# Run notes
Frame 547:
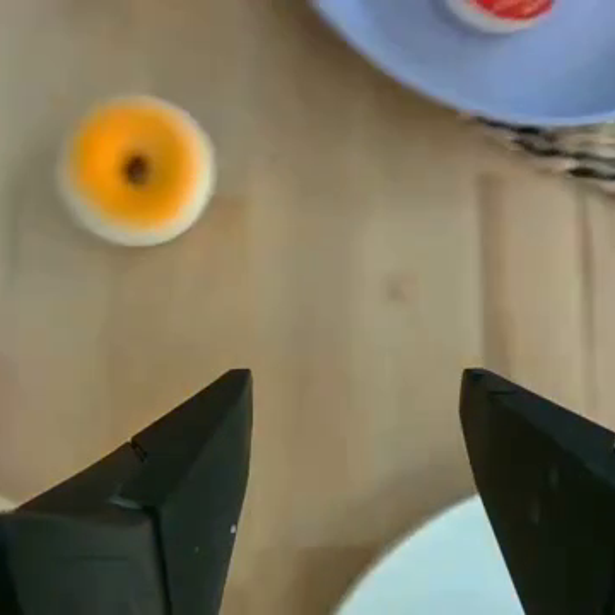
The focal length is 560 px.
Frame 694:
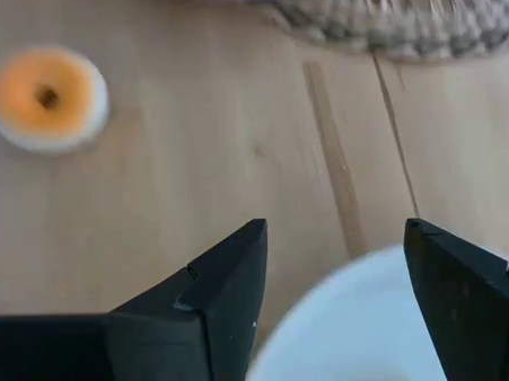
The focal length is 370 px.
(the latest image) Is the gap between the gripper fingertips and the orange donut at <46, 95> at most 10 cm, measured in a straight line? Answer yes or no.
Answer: no
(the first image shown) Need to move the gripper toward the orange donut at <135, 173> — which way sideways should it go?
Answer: left
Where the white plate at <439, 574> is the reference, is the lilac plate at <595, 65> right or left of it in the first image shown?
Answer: right
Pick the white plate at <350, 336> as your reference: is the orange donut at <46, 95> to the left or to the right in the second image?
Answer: left
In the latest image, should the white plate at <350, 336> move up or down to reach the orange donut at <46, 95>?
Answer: up
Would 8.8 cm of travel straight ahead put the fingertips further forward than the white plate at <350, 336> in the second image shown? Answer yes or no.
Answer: yes
